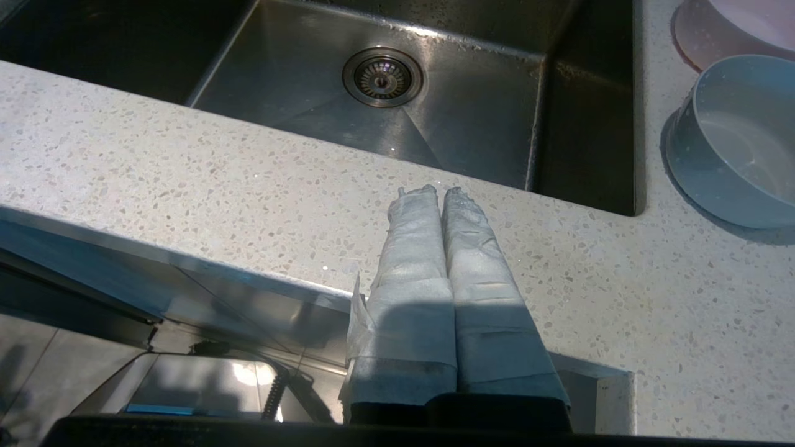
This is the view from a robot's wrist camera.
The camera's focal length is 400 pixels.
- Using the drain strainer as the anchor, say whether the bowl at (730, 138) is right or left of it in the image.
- Right
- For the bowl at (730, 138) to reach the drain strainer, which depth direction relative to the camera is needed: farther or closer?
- Farther
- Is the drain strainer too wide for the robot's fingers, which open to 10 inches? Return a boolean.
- False
